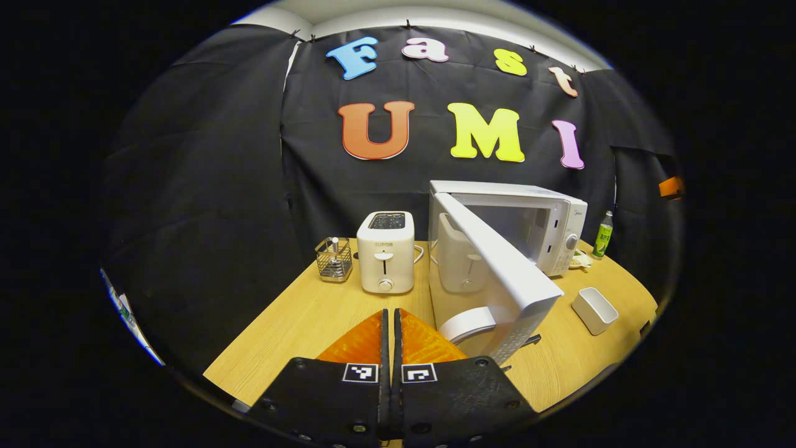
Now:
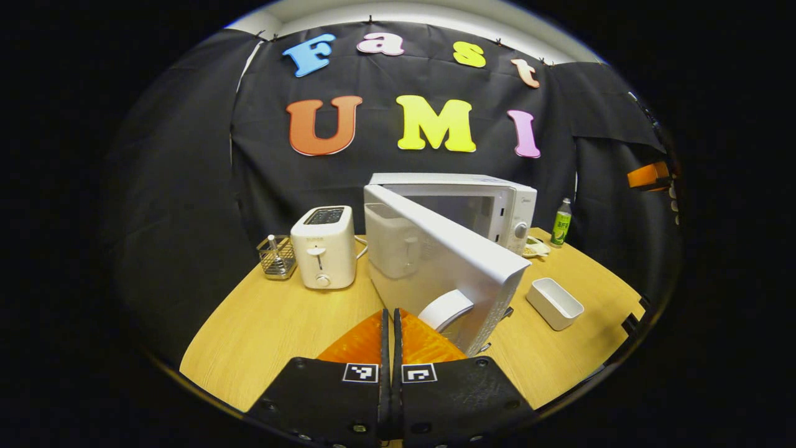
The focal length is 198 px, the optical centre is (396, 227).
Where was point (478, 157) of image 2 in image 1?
[526, 166]
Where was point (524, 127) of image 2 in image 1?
[568, 137]
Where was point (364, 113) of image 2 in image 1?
[417, 119]
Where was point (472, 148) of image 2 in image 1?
[521, 158]
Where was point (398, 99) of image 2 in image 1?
[449, 107]
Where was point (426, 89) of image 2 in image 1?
[474, 97]
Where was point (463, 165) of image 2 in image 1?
[512, 175]
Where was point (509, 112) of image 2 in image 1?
[553, 122]
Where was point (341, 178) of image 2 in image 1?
[394, 183]
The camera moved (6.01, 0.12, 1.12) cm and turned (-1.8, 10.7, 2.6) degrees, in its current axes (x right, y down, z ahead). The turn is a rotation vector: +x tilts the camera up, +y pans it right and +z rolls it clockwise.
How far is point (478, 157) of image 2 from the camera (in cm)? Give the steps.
Match in image 1: (526, 166)
Lens distortion: too large to triangulate
Depth ≈ 77.0 cm
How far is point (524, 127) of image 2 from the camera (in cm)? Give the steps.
Match in image 1: (568, 137)
Lens distortion: too large to triangulate
Depth ≈ 70.4 cm
